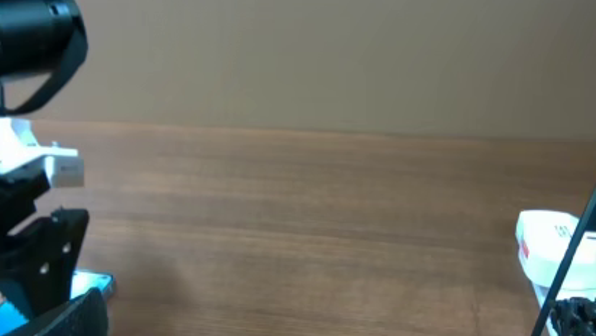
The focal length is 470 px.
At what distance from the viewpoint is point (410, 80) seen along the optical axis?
597 millimetres

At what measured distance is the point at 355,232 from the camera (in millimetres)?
437

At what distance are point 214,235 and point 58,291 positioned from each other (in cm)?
15.9

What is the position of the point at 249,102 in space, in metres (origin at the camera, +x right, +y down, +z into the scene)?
(-0.065, -0.091, 0.652)

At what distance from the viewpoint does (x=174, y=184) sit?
1.749 ft

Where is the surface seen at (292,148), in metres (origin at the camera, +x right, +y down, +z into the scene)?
(-0.005, -0.026, 0.603)

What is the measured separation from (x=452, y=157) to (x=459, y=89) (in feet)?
0.31

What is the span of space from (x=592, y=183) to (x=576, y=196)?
4.0 centimetres

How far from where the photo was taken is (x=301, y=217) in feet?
1.52

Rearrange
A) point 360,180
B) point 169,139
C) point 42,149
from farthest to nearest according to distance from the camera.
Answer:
point 169,139 → point 360,180 → point 42,149

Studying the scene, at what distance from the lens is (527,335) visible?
320 mm

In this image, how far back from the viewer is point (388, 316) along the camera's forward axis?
34.3cm

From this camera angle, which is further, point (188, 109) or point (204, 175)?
point (188, 109)

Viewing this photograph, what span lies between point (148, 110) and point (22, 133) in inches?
13.67

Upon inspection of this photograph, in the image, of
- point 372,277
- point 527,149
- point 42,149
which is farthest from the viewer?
point 527,149

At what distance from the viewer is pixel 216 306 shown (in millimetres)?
362

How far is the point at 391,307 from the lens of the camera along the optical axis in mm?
350

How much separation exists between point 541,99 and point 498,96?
55 millimetres

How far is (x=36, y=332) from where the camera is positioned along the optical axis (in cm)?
7.9

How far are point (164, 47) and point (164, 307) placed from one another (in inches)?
15.34

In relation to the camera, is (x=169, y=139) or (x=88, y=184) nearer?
(x=88, y=184)

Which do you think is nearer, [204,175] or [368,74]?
[204,175]

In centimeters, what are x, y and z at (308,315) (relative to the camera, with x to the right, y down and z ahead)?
(0.9, 10.7, 34.9)
